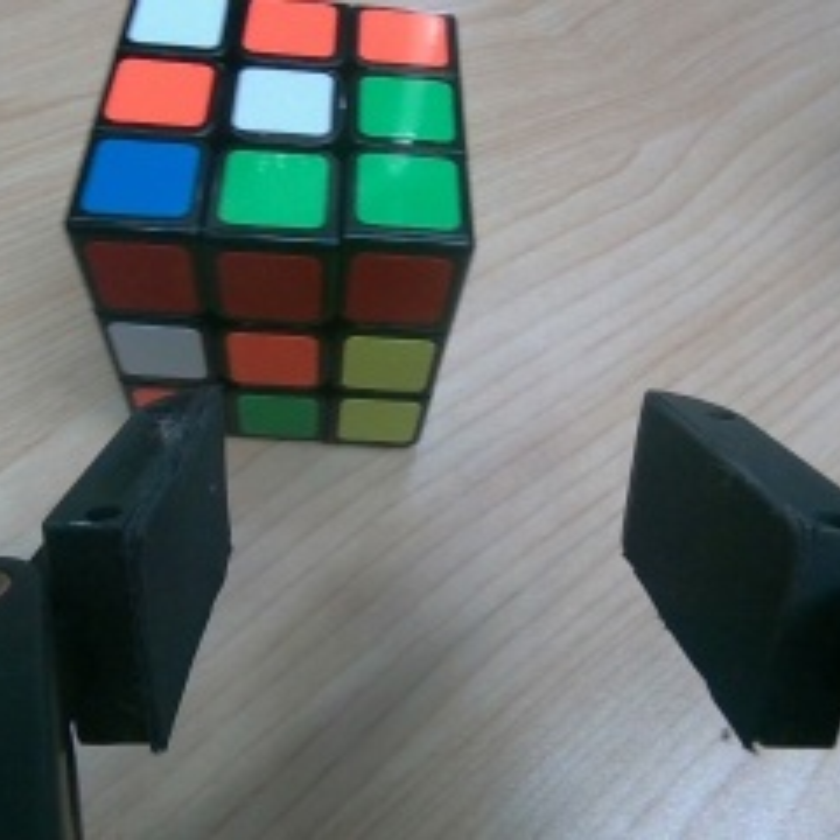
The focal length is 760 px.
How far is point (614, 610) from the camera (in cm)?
13.8
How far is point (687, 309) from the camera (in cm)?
17.6
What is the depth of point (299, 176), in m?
0.107
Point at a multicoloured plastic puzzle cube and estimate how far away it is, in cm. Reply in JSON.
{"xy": [271, 225], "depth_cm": 10.2}
